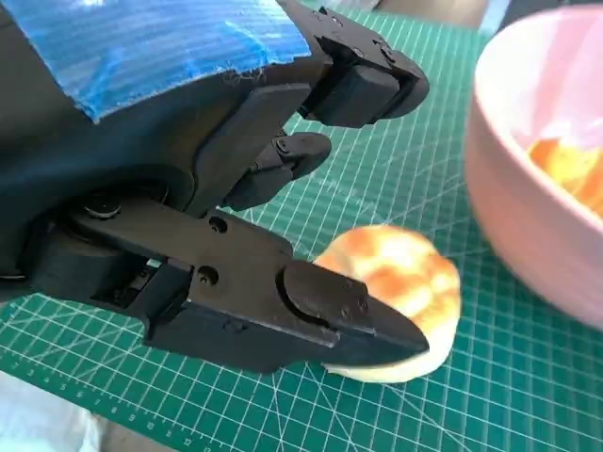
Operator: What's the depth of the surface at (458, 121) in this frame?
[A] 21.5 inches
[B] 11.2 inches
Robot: [B]
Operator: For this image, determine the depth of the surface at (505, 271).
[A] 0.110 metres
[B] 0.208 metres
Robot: [B]
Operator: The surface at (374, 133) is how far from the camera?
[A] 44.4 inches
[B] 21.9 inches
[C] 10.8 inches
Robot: [C]
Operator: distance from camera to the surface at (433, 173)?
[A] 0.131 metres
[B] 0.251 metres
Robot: [B]
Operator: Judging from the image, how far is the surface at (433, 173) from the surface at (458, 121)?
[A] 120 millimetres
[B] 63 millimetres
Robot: [B]
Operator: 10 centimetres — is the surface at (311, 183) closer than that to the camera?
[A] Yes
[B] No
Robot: [B]
